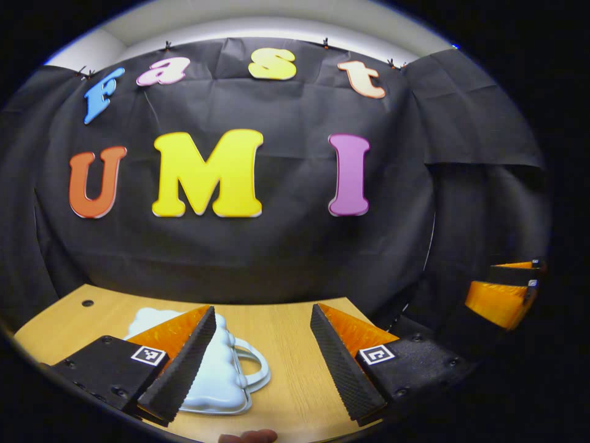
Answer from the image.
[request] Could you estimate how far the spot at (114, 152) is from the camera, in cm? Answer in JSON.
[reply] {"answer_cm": 40.5}
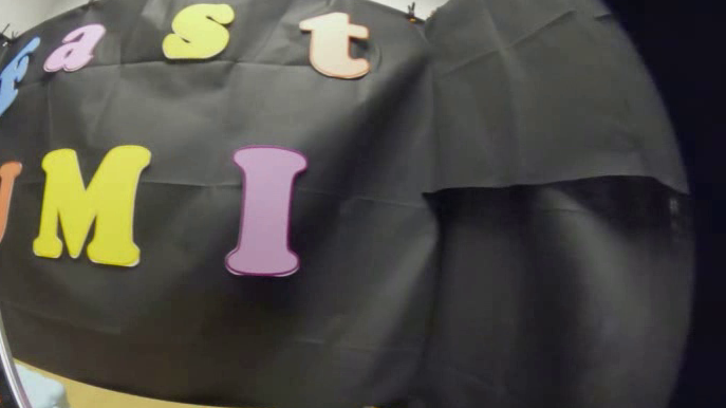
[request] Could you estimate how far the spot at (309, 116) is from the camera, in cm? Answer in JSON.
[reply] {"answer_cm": 80.0}
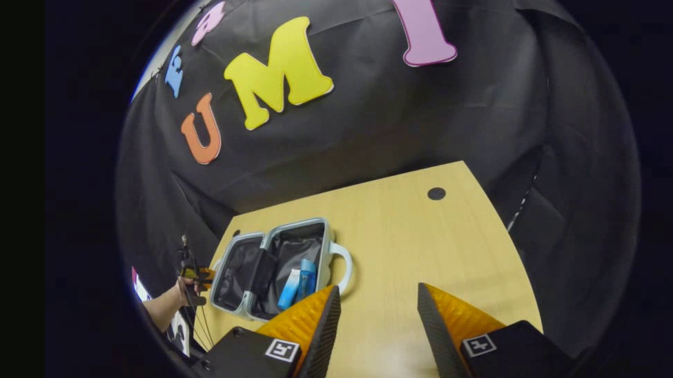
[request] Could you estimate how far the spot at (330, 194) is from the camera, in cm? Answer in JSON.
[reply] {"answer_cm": 83.7}
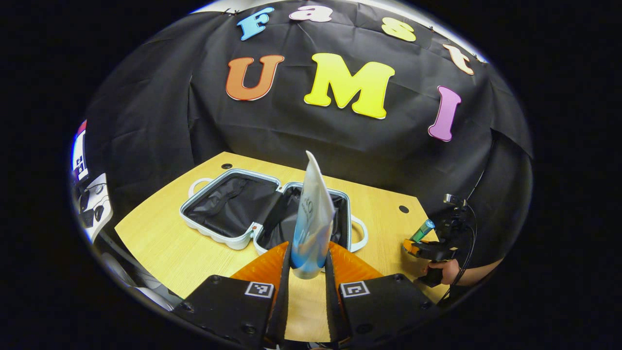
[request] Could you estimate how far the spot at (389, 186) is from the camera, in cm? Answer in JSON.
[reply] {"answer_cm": 65.1}
